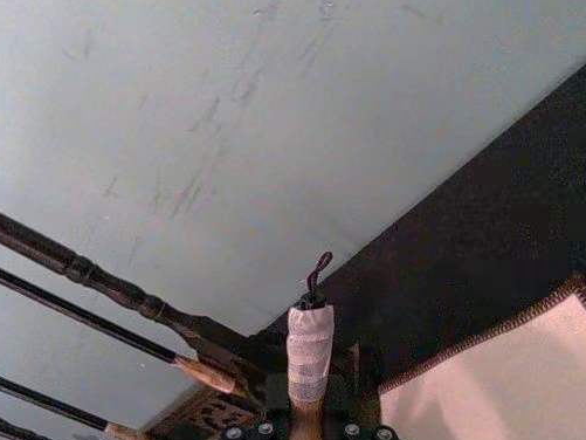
i need the depth for the point at (89, 138)
A rough figure will do.

38cm

Give the depth of the point at (275, 204) relative to the camera. A rough figure will do.

41cm

the depth at the point at (173, 416)? A rough figure will do.

31cm

Out of the point at (308, 149) and the point at (216, 358), which one is the farther away?

The point at (308, 149)

how about the point at (250, 246), is it farther than 70cm from the camera

No

